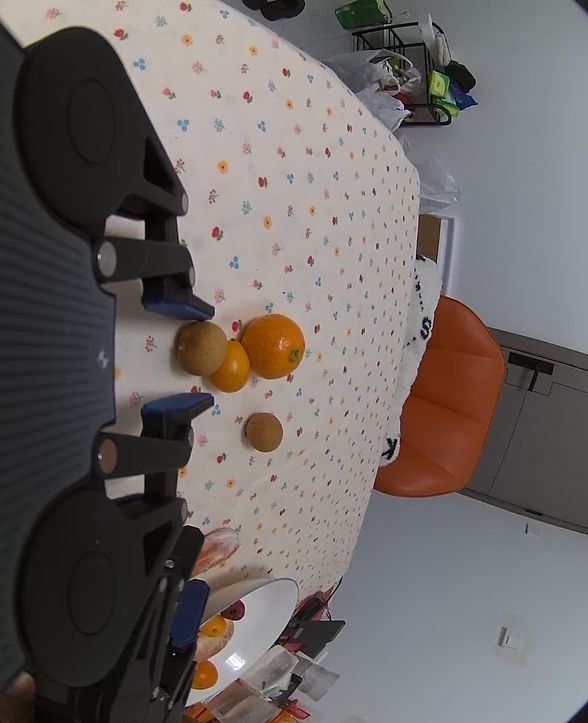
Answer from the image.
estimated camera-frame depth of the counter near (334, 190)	9.5 inches
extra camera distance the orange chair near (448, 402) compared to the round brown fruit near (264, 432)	20.9 inches
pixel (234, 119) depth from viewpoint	6.0 inches
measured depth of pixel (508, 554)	42.3 inches
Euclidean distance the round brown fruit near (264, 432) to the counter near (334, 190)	7.5 inches
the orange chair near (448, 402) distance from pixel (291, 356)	27.1 inches
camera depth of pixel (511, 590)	34.4 inches
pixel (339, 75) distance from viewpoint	42.8 inches
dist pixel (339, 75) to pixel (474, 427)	58.8 inches
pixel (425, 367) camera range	30.4 inches
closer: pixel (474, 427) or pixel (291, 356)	pixel (291, 356)
